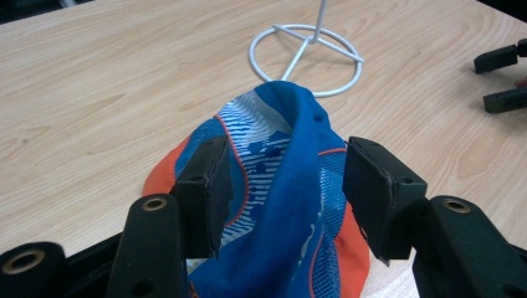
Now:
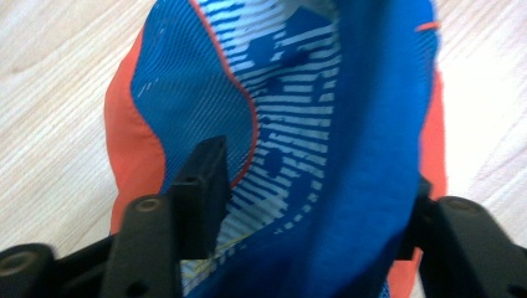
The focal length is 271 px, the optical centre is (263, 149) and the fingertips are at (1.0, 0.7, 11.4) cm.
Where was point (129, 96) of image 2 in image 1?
[173, 167]
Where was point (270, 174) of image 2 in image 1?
[252, 219]
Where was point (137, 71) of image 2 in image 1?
[181, 155]
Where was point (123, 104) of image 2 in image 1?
[166, 172]
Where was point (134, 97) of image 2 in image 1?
[175, 169]
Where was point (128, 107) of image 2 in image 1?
[169, 173]
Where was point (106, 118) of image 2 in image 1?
[148, 181]
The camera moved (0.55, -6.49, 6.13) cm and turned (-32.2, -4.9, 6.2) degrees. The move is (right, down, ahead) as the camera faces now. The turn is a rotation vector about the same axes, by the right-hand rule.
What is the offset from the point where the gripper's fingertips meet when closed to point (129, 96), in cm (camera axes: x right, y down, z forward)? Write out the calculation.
Same point in image 1: (173, 167)
Lens distortion: small
Corrected for the turn = (173, 167) rotated by (32.2, 4.9, -6.2) degrees = (183, 15)
Shift in y = 15 - 96 = -81 px
Pixels from centre = 15 - 149 = -134 px
Depth = (focal length · move down - pixels from centre · move ahead) / shift = (271 · (-6.49) - (-134) · 6.13) / (-81) = (-1758.79 - (-821.42)) / (-81) = -937.37 / (-81) = 11.6 cm
Right of the camera = (x - centre x) · depth / focal length = (129 - 263) · 11.6 / 271 = -5.7 cm
Down from the camera = (y - centre y) · depth / focal length = (96 - 149) · 11.6 / 271 = -2.3 cm
From the fingertips = (right, down, depth) - fingertips = (-5.7, -2.3, 11.6) - (1.0, 0.7, 11.4) = (-6.7, -3.0, 0.2) cm
Between the fingers? no
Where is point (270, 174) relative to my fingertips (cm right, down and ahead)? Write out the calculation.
Same point in image 1: (252, 219)
Lens distortion: small
Corrected for the turn = (252, 219) rotated by (32.2, 4.9, -6.2) degrees = (275, 62)
Shift in y = 62 - 174 = -112 px
Pixels from centre = 62 - 149 = -87 px
Depth = (focal length · move down - pixels from centre · move ahead) / shift = (271 · (-6.49) - (-87) · 6.13) / (-112) = (-1758.79 - (-533.31)) / (-112) = -1225.48 / (-112) = 10.9 cm
Right of the camera = (x - centre x) · depth / focal length = (270 - 263) · 10.9 / 271 = 0.3 cm
Down from the camera = (y - centre y) · depth / focal length = (174 - 149) · 10.9 / 271 = 1.0 cm
From the fingertips = (right, down, depth) - fingertips = (0.3, 1.0, 10.9) - (1.0, 0.7, 11.4) = (-0.7, 0.3, -0.5) cm
Between the fingers? yes
